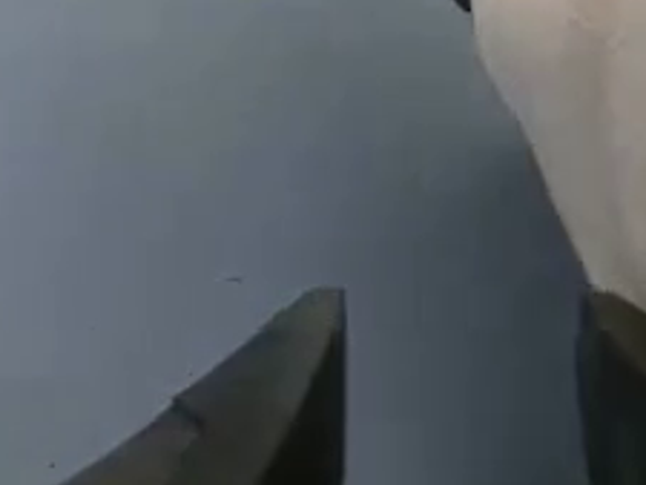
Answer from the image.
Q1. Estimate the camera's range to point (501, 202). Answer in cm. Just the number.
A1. 18.4

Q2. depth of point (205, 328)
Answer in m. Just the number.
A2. 0.165

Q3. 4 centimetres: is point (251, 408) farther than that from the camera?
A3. Yes

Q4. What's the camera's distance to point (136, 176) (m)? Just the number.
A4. 0.193

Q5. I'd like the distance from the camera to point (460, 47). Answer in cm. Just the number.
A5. 22.2

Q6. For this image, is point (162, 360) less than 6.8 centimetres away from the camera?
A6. No

